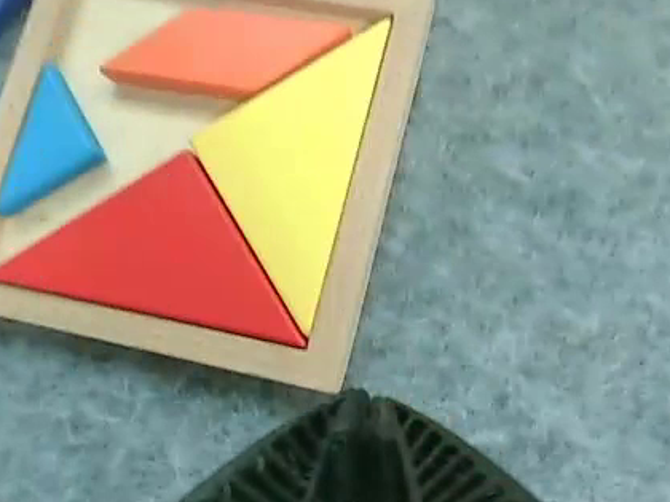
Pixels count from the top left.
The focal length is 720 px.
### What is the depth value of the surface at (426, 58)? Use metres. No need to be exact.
It's 0.22 metres away.

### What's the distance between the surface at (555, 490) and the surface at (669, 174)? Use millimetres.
Looks like 92 millimetres.

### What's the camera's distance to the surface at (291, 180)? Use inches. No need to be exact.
Estimated at 8 inches.

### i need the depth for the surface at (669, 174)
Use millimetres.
I'd say 192 millimetres.

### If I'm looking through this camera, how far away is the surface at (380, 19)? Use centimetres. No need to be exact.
Roughly 22 centimetres.

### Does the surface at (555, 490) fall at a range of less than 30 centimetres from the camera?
Yep.

